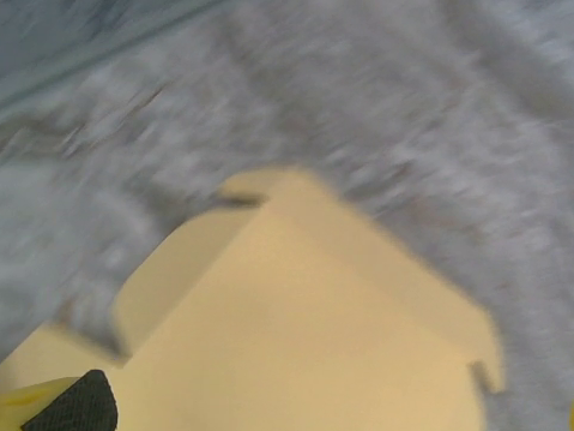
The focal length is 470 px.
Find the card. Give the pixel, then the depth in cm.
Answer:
(301,358), 24.4 cm

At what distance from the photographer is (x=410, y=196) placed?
1.020ft

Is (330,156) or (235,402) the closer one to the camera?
(235,402)

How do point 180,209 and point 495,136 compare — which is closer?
point 180,209

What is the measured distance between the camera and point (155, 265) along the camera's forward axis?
248 mm

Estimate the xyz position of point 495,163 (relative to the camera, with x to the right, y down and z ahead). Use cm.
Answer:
(15.9, -3.9, 34.6)

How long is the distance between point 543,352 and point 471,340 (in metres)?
0.05

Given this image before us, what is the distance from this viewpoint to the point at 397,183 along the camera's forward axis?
31.3cm

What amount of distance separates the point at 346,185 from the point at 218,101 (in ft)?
0.32

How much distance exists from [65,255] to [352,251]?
154 millimetres

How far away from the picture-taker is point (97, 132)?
27.6 centimetres

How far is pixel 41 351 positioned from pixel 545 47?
48.1cm

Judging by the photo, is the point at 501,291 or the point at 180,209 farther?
the point at 501,291

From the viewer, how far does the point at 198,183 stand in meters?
0.28

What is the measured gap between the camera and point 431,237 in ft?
0.98

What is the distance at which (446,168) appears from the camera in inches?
13.04

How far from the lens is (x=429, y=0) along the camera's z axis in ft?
1.37

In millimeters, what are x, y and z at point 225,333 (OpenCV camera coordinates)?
(-31, 60, 241)
